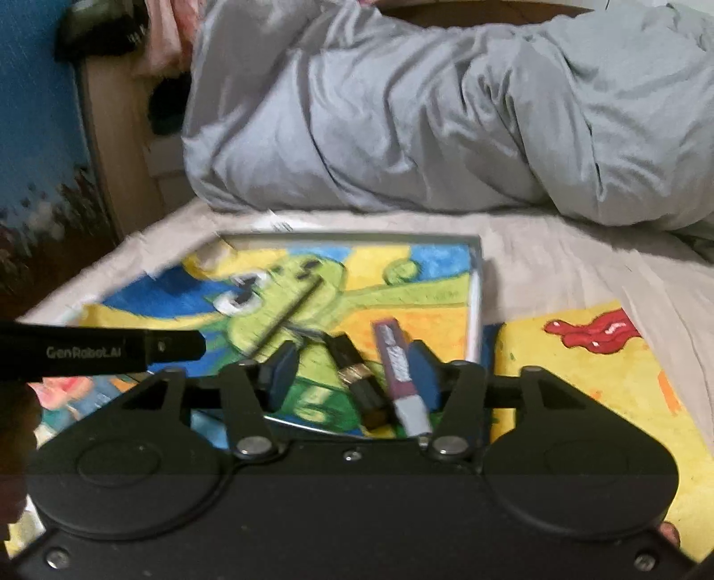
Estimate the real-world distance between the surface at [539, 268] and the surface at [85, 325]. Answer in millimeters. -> Approximately 465 mm.
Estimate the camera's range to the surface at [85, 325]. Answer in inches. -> Close to 9.6 in.
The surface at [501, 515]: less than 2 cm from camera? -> No
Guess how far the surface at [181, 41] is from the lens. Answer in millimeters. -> 858 mm or so.
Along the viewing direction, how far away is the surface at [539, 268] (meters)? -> Estimated at 0.312 m.
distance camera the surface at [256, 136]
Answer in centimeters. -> Looks like 59.9 cm.
